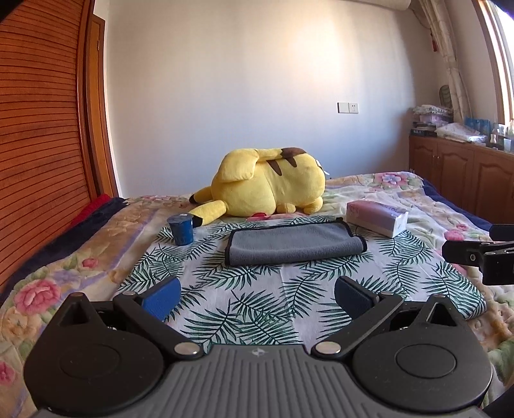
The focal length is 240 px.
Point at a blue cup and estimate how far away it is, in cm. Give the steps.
Location: (181, 230)
Endpoints: (179, 214), (182, 245)
Apparent size = √((182 - 179)² + (245 - 214)²) = 31 px
Physical size ≈ 7.9 cm
Distance from the camera = focal length × physical size / apparent size = 240 × 7.9 / 31 = 61.2 cm
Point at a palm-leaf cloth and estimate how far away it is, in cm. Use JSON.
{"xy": [257, 305], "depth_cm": 35.9}
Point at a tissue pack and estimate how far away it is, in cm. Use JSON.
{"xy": [377, 217], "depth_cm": 54.5}
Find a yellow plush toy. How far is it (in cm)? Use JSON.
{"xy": [270, 185], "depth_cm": 76.8}
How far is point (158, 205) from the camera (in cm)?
91.0
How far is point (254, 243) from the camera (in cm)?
53.8
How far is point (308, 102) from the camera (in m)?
1.597
